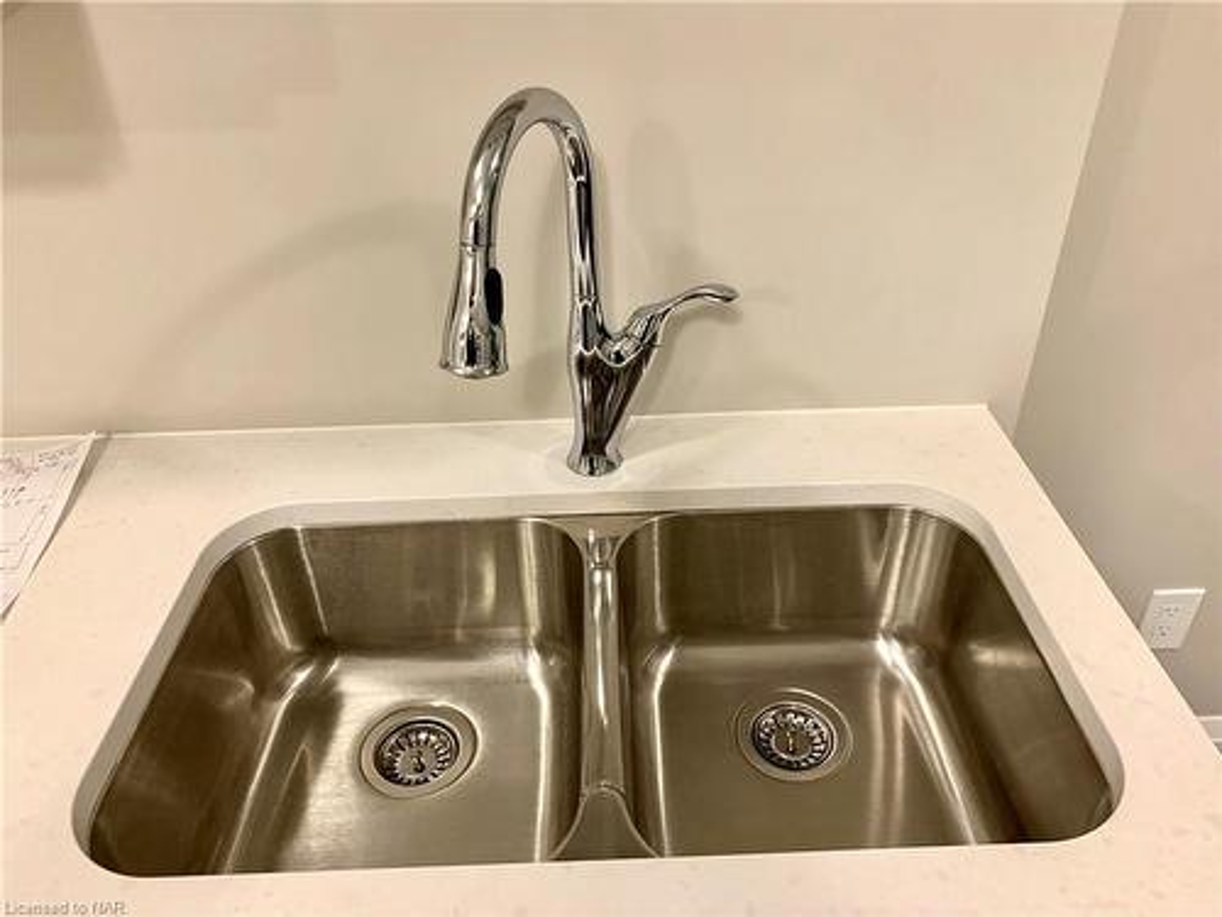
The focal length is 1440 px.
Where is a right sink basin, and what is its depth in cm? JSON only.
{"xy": [837, 688], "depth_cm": 133.1}
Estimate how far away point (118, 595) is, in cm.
119.6
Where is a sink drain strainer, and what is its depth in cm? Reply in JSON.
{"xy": [416, 751], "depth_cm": 128.2}
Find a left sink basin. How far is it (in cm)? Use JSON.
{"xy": [362, 705], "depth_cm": 132.9}
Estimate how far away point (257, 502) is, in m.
1.289
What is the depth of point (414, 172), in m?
1.242
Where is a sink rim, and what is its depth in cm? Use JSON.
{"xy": [578, 514], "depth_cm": 129.5}
